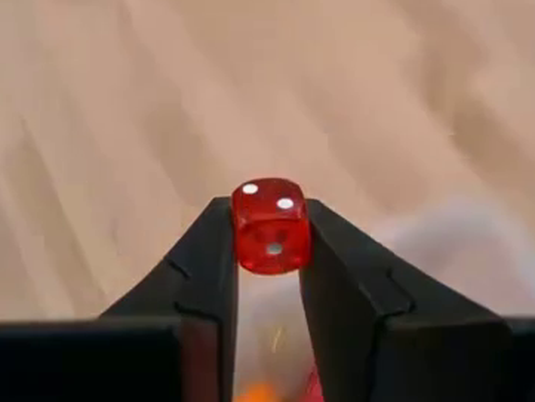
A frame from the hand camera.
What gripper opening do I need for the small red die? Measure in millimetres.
14 millimetres
